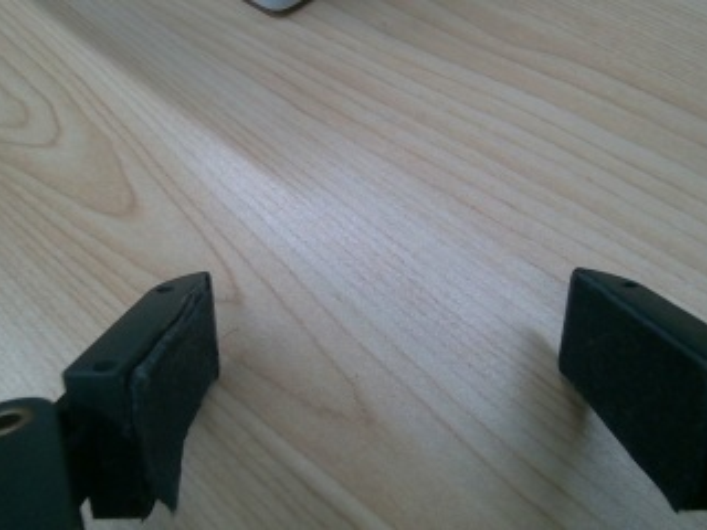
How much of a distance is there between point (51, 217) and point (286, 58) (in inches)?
3.23

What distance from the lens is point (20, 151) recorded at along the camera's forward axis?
13.1cm

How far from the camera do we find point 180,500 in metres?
0.09

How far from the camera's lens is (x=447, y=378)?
3.98 inches

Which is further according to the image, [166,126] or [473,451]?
[166,126]

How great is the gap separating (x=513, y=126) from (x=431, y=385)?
0.08 meters

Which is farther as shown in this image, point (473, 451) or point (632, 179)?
point (632, 179)

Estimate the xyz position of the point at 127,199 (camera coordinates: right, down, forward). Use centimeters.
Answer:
(-5.8, -1.7, 12.3)

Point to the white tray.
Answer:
(279, 5)

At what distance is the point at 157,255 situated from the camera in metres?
0.12

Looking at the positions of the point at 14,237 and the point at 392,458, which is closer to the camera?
the point at 392,458

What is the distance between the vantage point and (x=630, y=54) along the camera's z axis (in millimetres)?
153

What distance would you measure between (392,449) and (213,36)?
0.451 feet

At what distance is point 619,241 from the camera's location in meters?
0.12

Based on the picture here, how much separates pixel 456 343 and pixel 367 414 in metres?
0.03

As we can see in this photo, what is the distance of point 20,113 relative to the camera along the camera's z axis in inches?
5.43

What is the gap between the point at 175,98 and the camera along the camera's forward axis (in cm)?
14.1

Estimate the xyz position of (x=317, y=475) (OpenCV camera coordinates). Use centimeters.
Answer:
(-0.7, 4.0, 9.2)
